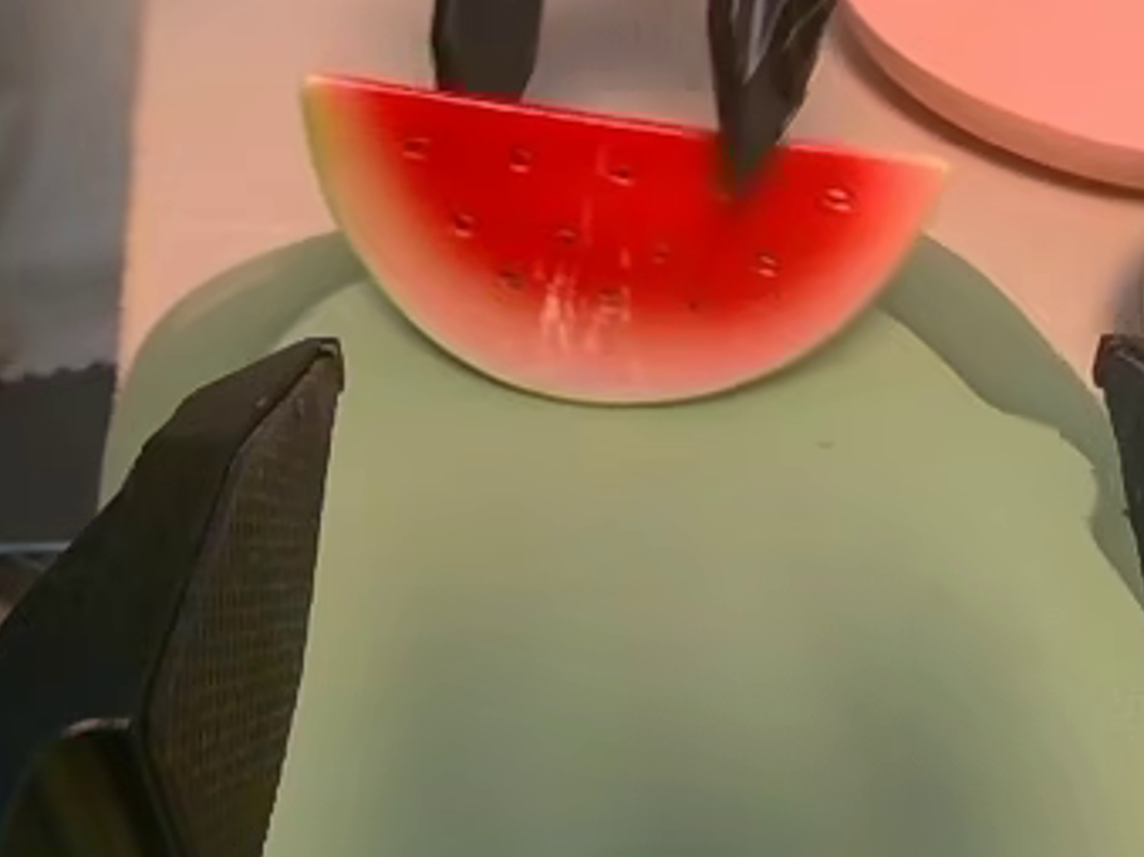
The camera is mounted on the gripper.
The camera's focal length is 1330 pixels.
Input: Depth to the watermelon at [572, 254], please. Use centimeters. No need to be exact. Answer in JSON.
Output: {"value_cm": 27}
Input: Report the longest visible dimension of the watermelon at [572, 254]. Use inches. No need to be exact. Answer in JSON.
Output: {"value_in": 4}
